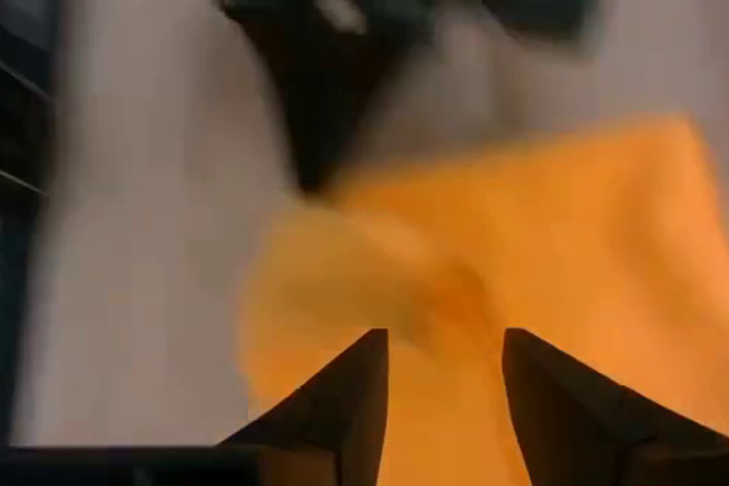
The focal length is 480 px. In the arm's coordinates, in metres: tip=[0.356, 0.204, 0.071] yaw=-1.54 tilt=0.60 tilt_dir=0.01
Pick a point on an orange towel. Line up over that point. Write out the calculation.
Orange towel: pixel (552, 238)
Spot straight below the gripper: (430, 360)
Offset right in the image ≈ 0.054 m
Offset up in the image ≈ 0.052 m
Image right, in the arm's axes = (cos(yaw), sin(yaw)) = (cos(-1.54), sin(-1.54)) = (0.031, -1.000)
Image up, in the arm's axes = (-sin(yaw), cos(yaw)) = (1.000, 0.031)
Move = offset right × image right + offset up × image up = 0.054 × (0.031, -1.000) + 0.052 × (1.000, 0.031) = (0.054, -0.052) m
Goal = tip + move = (0.356, 0.204) + (0.054, -0.052) = (0.410, 0.152) m
Distance to move = √(0.054² + (-0.052)²) = 0.075 m
Lined up to begin with (within 0.02 m)? 0.075 ≥ 0.02, so no
